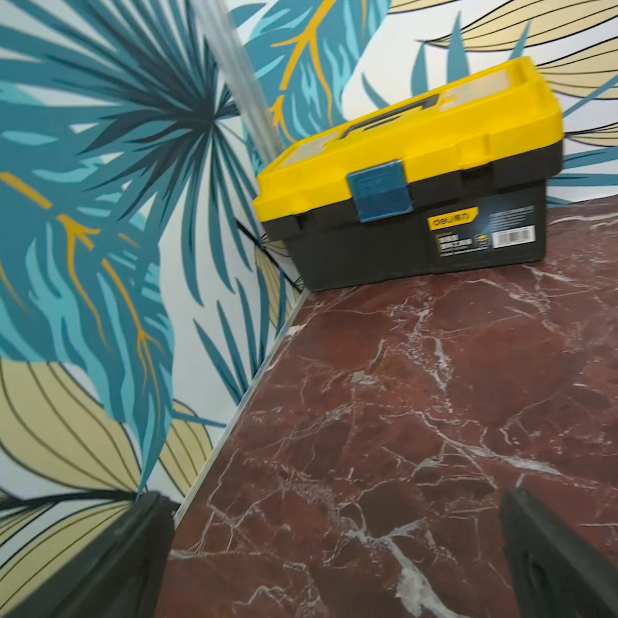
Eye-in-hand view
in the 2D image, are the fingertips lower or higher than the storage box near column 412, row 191 Lower
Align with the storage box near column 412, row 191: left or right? Right
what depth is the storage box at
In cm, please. 38.1 cm
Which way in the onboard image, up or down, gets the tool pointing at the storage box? Up
